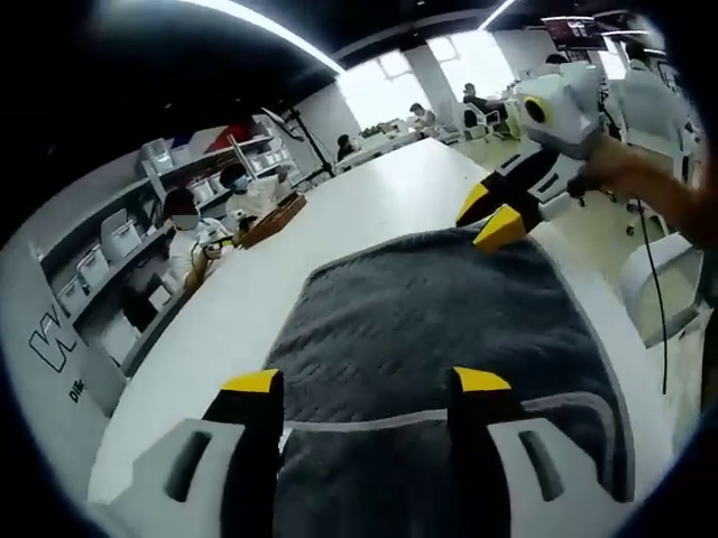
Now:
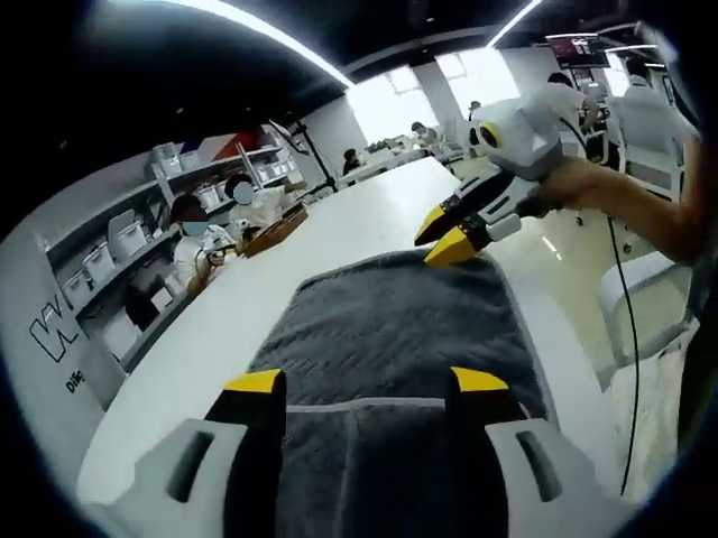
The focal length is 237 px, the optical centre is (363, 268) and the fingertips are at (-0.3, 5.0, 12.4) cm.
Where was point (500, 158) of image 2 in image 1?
[546, 135]
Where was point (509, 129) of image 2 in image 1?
[558, 105]
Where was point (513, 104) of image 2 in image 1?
[558, 80]
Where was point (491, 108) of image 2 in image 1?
[537, 82]
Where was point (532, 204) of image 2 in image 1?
[578, 183]
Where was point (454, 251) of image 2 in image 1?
[504, 232]
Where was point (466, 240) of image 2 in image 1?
[519, 219]
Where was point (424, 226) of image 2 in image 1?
[466, 206]
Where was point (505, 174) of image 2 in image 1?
[548, 151]
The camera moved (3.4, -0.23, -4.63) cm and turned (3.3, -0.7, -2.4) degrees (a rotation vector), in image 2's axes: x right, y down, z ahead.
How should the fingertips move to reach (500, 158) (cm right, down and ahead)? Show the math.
Same point in image 1: (546, 135)
Lens distortion: too large to triangulate
Depth ≈ 18.2 cm
Right of the camera ≈ 13.2 cm
Down from the camera ≈ -10.6 cm
From the fingertips = (right, down, depth) - fingertips = (13.2, -10.6, 18.2) - (-0.3, 5.0, 12.4) = (13.5, -15.6, 5.8) cm
Between the fingers? no
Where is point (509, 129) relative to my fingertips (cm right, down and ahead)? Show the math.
Same point in image 1: (558, 105)
Lens distortion: too large to triangulate
Depth ≈ 14.5 cm
Right of the camera ≈ 12.3 cm
Down from the camera ≈ -11.7 cm
From the fingertips = (right, down, depth) - fingertips = (12.3, -11.7, 14.5) - (-0.3, 5.0, 12.4) = (12.6, -16.7, 2.1) cm
Between the fingers? no
